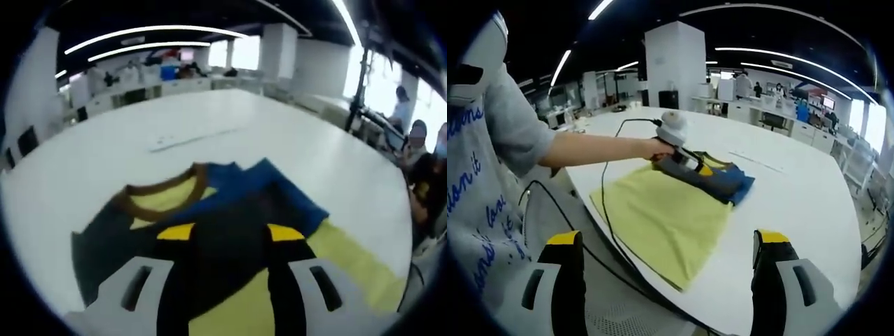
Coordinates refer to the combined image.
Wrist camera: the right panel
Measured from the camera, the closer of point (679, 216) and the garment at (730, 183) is point (679, 216).
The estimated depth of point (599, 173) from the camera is 0.519 m.
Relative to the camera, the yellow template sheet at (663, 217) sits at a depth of 0.338 m.
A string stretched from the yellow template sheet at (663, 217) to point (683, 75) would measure 2.977 m.
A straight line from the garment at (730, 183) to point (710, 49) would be 5.757 m long.
